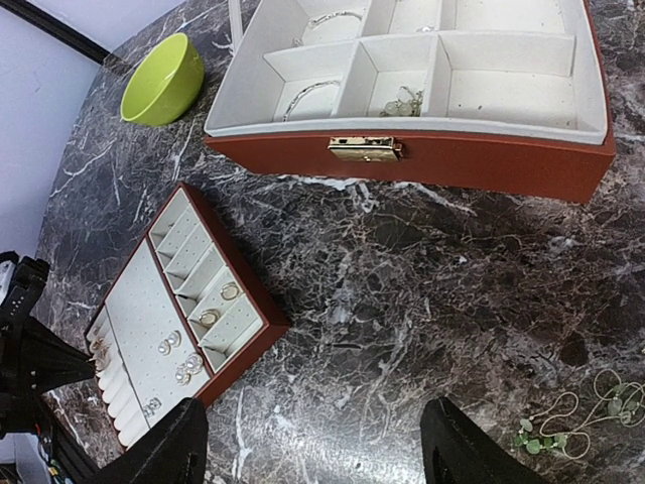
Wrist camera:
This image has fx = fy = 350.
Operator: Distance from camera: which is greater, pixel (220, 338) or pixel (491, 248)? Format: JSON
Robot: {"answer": "pixel (220, 338)"}
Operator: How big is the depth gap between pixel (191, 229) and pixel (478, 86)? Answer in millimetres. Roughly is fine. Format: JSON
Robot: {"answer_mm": 75}
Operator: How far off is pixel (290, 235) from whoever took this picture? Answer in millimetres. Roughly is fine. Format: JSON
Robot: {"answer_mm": 234}
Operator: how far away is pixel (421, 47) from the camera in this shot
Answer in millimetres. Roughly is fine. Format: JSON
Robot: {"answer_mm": 185}
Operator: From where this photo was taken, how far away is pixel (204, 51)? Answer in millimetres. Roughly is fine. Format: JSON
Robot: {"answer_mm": 368}
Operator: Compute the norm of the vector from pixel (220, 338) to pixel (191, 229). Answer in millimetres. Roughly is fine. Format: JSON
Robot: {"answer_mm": 90}
